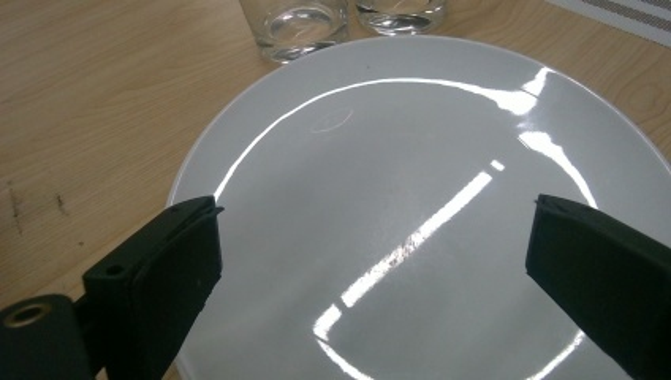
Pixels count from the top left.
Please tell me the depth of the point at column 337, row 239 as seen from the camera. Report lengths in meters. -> 0.147 m
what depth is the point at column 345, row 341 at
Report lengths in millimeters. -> 124 mm
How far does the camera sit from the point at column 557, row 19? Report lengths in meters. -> 0.226 m
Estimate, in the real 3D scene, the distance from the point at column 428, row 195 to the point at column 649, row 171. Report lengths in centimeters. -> 8.5 cm
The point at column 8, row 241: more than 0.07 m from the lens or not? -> Yes
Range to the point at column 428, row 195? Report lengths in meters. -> 0.155 m
